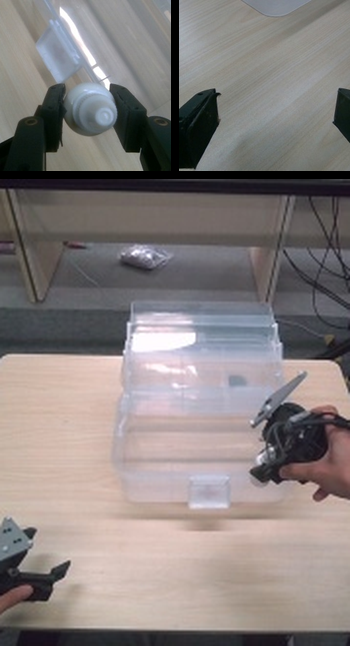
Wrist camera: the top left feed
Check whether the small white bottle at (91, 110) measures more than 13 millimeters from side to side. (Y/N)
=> Y.
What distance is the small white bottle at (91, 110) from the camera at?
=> 74 millimeters.
